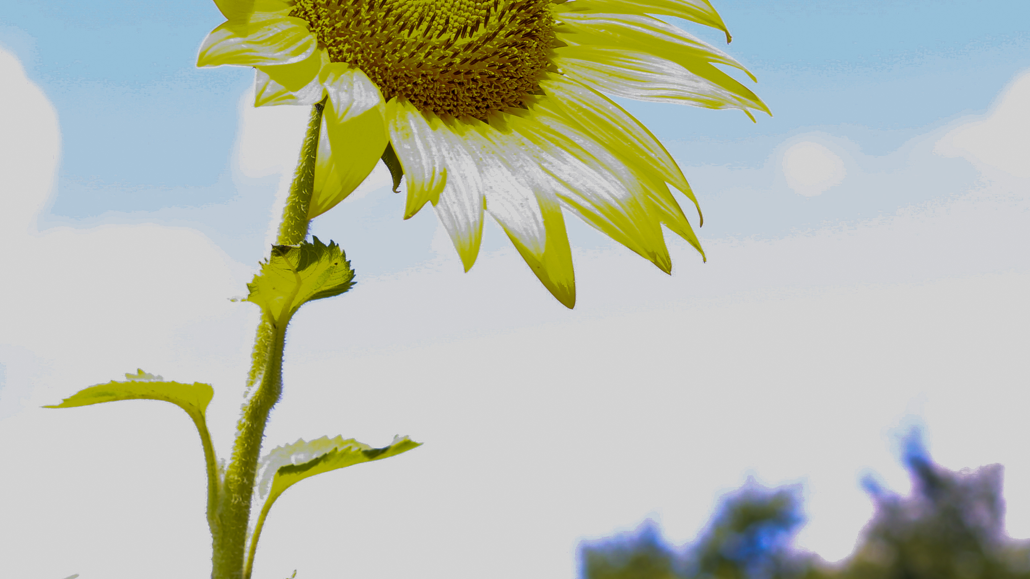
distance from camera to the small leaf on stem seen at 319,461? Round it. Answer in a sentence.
The distance between the lens and the small leaf on stem seen at 319,461 is 50 cm.
